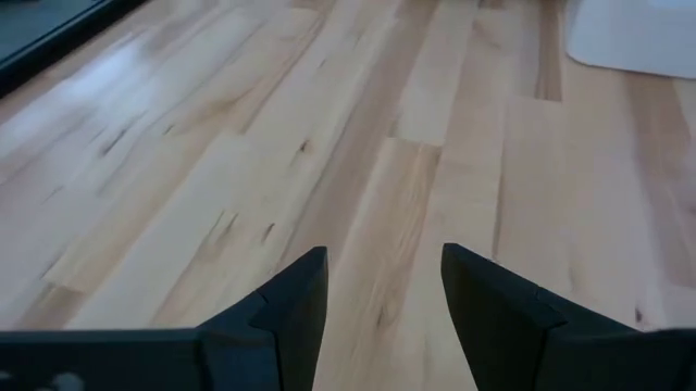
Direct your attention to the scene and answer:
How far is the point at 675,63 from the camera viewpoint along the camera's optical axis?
0.31 metres

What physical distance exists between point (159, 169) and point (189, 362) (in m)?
0.27

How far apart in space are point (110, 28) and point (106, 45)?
4.2 cm

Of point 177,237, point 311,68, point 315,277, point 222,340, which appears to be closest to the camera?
point 222,340

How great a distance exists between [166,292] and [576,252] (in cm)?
24.8

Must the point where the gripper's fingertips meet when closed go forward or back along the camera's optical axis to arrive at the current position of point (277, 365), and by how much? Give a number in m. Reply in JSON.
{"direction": "back", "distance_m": 0.051}

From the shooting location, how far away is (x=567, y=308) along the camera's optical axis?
0.07m

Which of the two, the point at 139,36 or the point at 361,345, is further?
the point at 139,36

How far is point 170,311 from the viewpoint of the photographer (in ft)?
0.65

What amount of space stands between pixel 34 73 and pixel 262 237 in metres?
0.34

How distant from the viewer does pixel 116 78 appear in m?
0.35

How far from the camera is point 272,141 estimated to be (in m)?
0.28

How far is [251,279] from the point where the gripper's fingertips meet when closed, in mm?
125

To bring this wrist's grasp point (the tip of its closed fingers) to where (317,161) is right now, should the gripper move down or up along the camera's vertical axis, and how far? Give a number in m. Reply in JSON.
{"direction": "up", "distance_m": 0.047}

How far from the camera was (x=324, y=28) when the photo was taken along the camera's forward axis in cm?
40.3

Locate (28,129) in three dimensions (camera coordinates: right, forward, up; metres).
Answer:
(-0.286, 0.309, 0.061)

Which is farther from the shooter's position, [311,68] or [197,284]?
[311,68]

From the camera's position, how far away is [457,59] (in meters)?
0.35

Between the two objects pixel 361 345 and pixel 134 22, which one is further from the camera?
pixel 134 22

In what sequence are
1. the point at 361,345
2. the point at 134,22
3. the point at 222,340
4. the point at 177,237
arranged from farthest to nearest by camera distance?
the point at 134,22 → the point at 177,237 → the point at 361,345 → the point at 222,340

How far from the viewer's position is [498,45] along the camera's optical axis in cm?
36.9

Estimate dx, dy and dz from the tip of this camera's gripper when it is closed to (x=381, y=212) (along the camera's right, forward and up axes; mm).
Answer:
(10, 128, 10)

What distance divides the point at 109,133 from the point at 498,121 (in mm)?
333

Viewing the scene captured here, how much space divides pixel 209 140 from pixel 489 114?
0.24m

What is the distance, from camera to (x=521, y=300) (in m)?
0.07

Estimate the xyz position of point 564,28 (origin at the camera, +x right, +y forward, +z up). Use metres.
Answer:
(0.237, 0.386, 0.188)

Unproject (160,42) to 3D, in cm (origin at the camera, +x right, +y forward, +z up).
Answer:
(-21.8, 39.8, 17.8)
